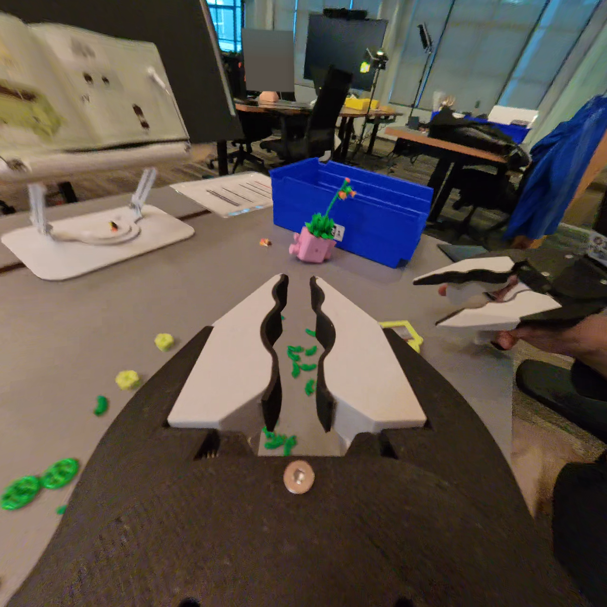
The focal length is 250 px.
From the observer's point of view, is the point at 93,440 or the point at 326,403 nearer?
the point at 326,403

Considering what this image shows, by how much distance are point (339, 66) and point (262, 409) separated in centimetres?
661.0

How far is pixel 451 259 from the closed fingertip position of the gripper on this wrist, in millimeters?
497

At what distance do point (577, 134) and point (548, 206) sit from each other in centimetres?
36.7

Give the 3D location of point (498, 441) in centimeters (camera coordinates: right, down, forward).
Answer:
(19.0, 13.5, 24.8)

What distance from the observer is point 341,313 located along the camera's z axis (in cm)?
10.3

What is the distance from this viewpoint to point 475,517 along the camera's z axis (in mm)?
45

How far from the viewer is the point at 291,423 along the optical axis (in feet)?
0.77

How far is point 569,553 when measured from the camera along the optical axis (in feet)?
0.62

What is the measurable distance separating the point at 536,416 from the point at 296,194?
4.379 feet

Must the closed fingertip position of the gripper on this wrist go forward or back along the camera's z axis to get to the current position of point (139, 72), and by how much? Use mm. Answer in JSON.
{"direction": "forward", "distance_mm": 161}

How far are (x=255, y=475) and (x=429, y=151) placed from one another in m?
1.83

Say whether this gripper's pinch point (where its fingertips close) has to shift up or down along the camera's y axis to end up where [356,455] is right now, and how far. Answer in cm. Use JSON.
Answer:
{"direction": "down", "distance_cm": 4.8}

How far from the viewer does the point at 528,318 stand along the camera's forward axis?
22.1 centimetres

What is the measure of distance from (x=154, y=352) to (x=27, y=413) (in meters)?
0.10

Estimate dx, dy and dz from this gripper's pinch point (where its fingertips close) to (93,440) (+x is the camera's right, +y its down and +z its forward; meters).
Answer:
(-0.166, 0.123, 0.048)

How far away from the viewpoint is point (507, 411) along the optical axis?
0.903 feet

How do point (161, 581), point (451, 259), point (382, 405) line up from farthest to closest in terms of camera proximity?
point (451, 259)
point (382, 405)
point (161, 581)

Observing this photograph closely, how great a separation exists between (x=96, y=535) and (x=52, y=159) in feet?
1.15

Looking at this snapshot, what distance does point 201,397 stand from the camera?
7.0 centimetres

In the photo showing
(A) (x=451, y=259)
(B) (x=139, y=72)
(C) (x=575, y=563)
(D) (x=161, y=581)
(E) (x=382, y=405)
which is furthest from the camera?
(A) (x=451, y=259)

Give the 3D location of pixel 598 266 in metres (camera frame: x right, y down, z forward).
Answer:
(0.281, -0.035, 0.243)

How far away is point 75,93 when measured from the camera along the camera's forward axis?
0.885ft

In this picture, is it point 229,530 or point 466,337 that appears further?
point 466,337

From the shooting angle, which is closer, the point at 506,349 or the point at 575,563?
the point at 575,563

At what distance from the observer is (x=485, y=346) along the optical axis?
13.72 inches

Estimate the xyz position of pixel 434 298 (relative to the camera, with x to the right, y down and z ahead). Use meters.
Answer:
(0.214, -0.009, 0.417)
